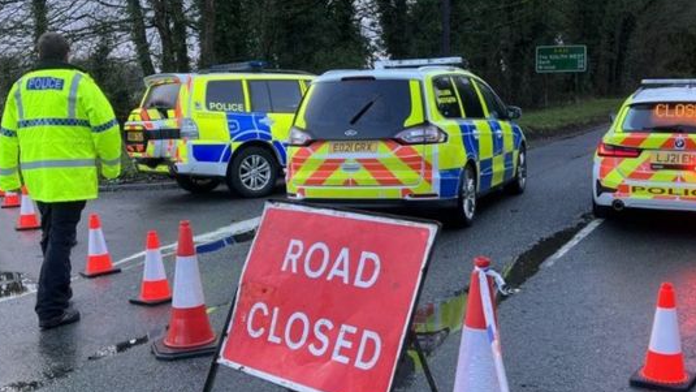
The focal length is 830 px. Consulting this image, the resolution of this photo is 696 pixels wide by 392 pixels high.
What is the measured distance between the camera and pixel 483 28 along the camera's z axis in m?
31.5

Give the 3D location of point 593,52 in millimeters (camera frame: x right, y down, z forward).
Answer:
(14190, -8265, 47388)

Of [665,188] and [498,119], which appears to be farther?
[498,119]

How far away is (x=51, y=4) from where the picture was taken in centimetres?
2251

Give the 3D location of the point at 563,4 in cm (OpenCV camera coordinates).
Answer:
(942, -835, 3590)

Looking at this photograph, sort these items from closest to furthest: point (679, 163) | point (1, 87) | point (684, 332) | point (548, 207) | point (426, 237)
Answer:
point (426, 237), point (684, 332), point (679, 163), point (548, 207), point (1, 87)

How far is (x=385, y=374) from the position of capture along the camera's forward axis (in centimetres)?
347

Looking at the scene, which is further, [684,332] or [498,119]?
[498,119]

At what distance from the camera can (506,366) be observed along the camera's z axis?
498 cm

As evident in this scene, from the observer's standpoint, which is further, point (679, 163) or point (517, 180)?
point (517, 180)

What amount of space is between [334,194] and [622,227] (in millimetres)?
3335

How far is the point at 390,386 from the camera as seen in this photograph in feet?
11.3

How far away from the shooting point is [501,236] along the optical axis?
9.00 meters

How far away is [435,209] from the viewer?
9.12 m

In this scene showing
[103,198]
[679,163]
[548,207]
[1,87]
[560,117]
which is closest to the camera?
[679,163]

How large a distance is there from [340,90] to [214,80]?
412cm

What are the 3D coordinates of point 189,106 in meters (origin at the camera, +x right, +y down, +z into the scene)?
(-2.31, -1.31, 12.33)

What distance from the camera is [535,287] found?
22.5ft

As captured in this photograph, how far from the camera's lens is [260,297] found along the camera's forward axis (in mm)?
4068

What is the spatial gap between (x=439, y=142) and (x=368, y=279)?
520 cm

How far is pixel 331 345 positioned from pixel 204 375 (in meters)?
1.55

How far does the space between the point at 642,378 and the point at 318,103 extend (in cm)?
526

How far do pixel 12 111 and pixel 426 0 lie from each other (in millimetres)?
20755
